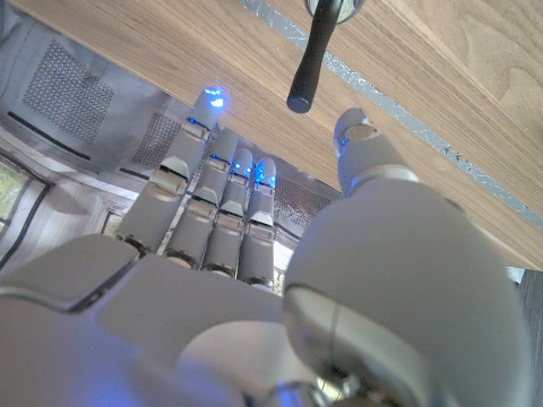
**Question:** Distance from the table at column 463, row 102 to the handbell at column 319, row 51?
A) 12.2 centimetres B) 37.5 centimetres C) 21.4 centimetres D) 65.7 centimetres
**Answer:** C

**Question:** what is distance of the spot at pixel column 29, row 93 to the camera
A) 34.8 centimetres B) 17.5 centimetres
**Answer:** A

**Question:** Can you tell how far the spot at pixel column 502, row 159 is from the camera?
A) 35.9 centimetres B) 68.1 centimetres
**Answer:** A

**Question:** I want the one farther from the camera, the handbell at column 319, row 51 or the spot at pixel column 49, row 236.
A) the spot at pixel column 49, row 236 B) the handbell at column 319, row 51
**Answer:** A

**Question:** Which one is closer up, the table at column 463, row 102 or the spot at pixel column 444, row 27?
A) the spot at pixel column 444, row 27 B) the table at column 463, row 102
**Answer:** A

